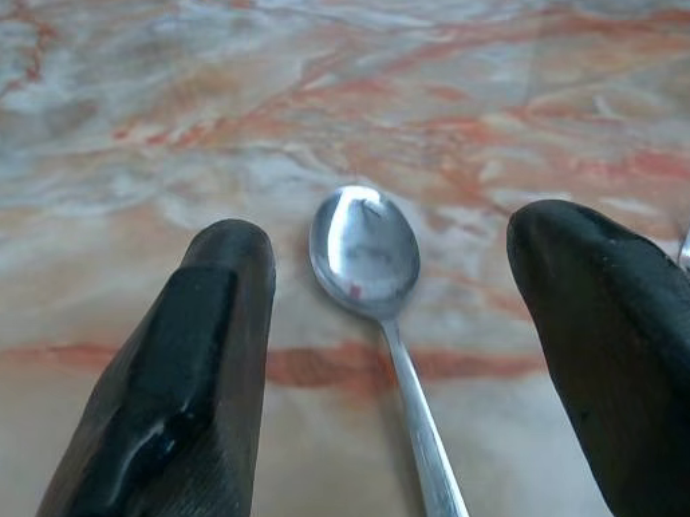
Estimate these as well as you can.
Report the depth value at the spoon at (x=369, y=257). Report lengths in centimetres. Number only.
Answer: 19.6
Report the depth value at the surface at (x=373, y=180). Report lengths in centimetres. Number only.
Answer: 25.9
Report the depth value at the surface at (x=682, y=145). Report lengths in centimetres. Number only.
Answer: 27.8
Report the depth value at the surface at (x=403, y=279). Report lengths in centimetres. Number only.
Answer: 19.3
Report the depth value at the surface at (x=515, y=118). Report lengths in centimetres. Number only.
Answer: 30.8
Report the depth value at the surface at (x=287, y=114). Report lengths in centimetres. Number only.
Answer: 32.0
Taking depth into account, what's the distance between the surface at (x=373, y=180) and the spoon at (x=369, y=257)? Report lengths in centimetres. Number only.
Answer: 7.4
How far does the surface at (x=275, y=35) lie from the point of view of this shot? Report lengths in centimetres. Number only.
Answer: 44.0
